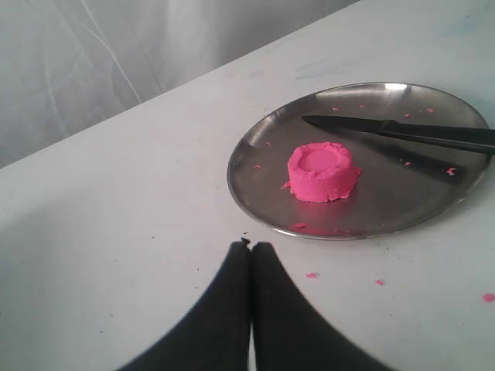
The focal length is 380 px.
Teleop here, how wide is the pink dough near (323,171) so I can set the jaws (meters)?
0.067
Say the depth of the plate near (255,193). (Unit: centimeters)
39.3
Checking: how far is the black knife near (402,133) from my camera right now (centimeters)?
36.9
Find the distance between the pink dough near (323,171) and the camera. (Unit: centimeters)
35.0
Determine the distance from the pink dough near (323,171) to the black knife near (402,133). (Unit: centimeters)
8.9
